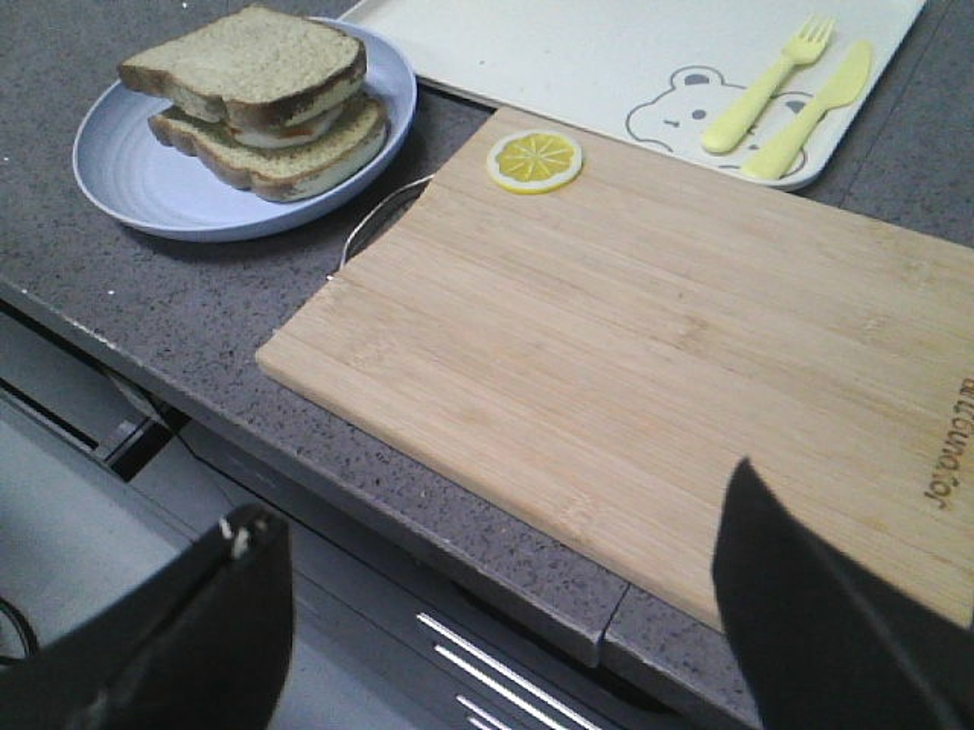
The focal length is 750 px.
The gripper is lined up with the lemon slice at pixel column 533, row 160 once it moves 2.5 cm to the right and 1.7 cm up.
In the gripper's camera frame, the direction toward the top bread slice at pixel column 262, row 69 is up.
Counting only the direction the gripper points, the top bread slice at pixel column 262, row 69 is ahead of the jaw tips by 40.0 cm.
